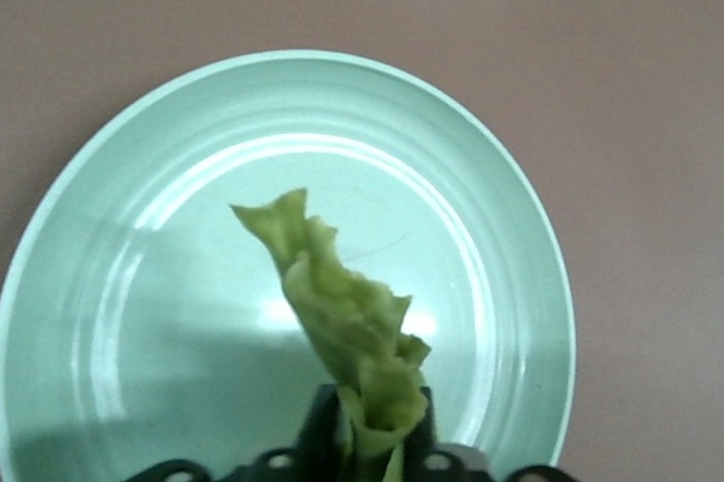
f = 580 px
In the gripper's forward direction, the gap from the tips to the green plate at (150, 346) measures 11 mm.
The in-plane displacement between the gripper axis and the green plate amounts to 69 mm to the left and 23 mm up.
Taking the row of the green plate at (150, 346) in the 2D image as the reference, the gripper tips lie below it.
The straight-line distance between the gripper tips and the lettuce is 59 mm.
